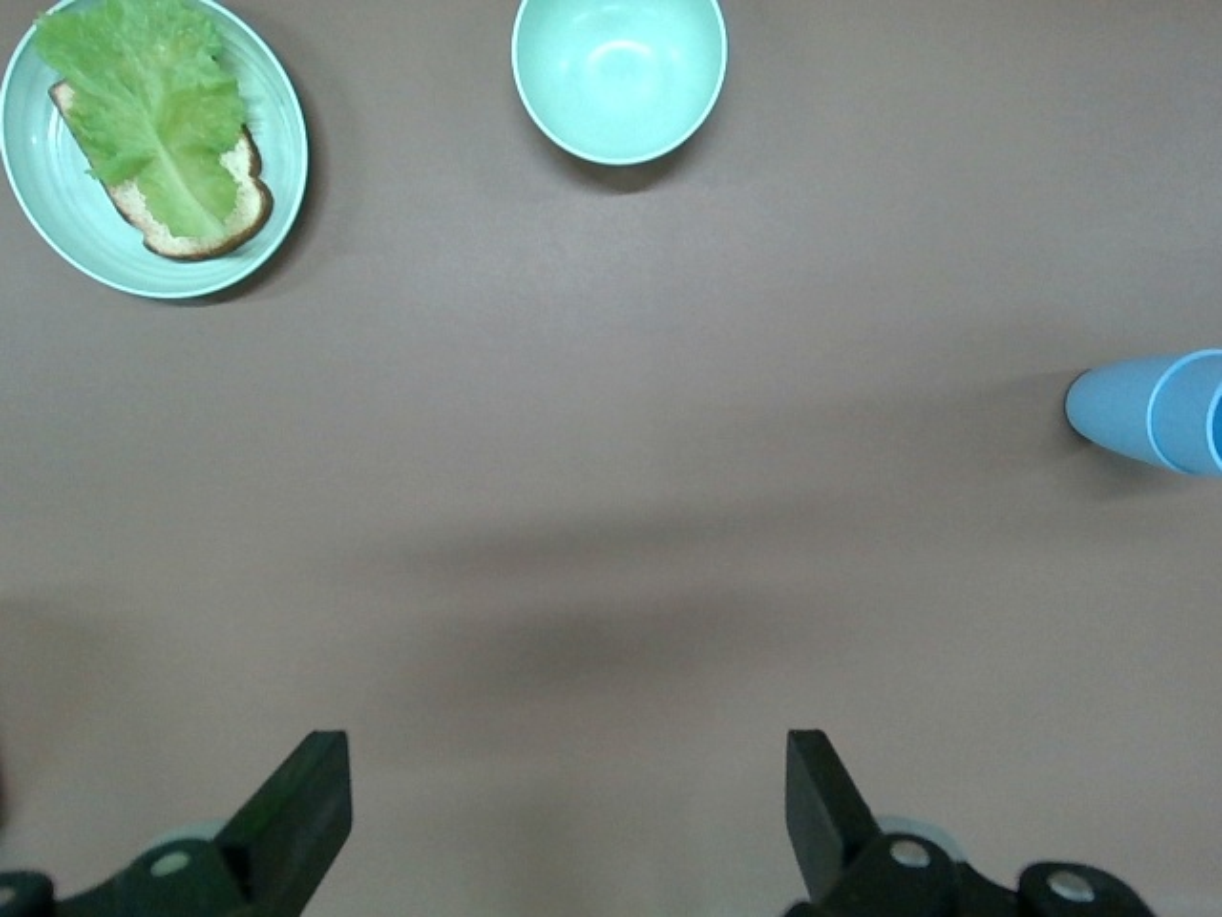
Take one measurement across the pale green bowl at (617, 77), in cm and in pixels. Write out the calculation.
Actual span ≈ 13.3 cm
Edges: (516, 83), (722, 83)
Span in pixels = 722 − 516 = 206 px
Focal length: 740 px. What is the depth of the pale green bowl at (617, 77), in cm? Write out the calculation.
Distance from the camera = focal length × actual span / span in pixels = 740 × 13.3 / 206 = 47.8 cm
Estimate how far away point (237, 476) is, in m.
0.548
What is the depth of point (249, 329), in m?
0.531
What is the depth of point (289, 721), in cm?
58.0
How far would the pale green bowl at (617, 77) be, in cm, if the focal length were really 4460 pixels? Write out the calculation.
Distance from the camera = focal length × actual span / span in pixels = 4460 × 13.3 / 206 = 288.0 cm
